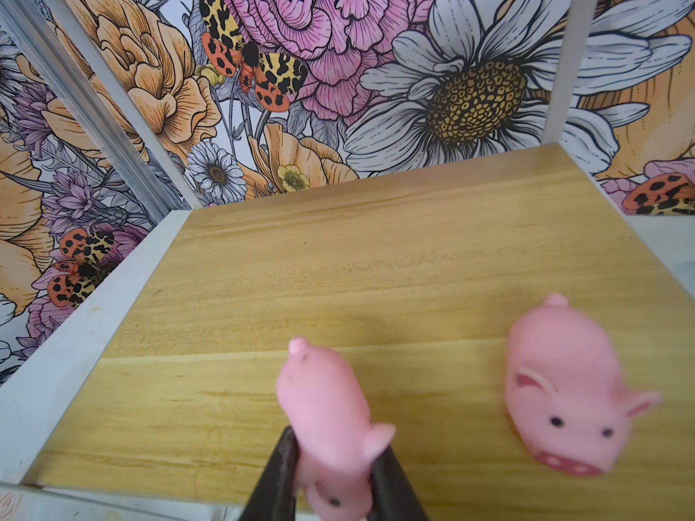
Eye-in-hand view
distance camera to the surface at (x=347, y=37) - 0.35 meters.
camera range to the surface at (x=75, y=130) - 0.51 meters.
camera-to-surface at (x=113, y=242) distance - 0.58 meters.
depth at the surface at (x=301, y=430) - 0.08 meters.
Euclidean distance the surface at (x=97, y=87) to the surface at (x=301, y=430) - 0.69 meters.
farther from camera (the surface at (x=97, y=87) vs the surface at (x=108, y=467)) - The surface at (x=97, y=87).
camera-to-surface at (x=365, y=39) distance - 0.35 meters.
